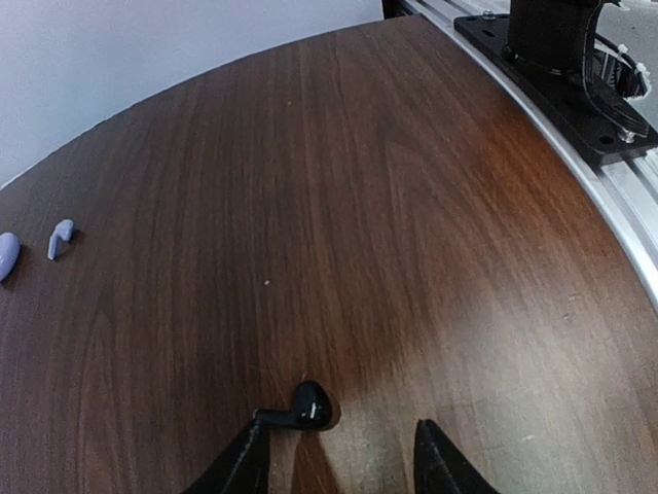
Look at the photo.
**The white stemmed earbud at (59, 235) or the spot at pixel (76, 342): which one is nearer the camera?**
the spot at pixel (76, 342)

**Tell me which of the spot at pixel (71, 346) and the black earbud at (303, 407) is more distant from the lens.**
the spot at pixel (71, 346)

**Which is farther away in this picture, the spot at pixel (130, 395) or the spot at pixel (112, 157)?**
the spot at pixel (112, 157)

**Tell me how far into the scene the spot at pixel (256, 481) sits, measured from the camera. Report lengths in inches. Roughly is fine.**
3 inches

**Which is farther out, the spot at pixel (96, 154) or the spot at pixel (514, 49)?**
the spot at pixel (96, 154)

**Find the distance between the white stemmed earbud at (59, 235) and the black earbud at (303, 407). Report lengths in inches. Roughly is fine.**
9 inches

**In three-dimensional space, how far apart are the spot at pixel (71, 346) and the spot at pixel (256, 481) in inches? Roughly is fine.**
6 inches

